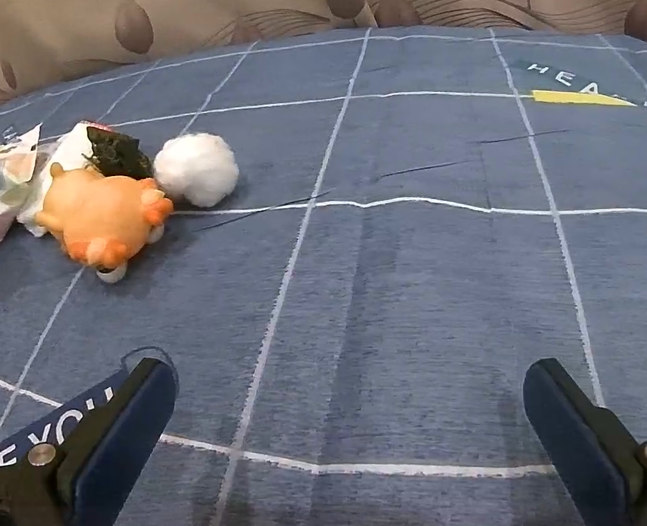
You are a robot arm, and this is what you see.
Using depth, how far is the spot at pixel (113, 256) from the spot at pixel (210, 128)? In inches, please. ~6.1 inches.
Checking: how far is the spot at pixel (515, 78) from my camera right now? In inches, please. ~11.1 inches.
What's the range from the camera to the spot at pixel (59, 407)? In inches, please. ~6.1 inches.
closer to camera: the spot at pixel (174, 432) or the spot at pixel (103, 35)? The spot at pixel (174, 432).
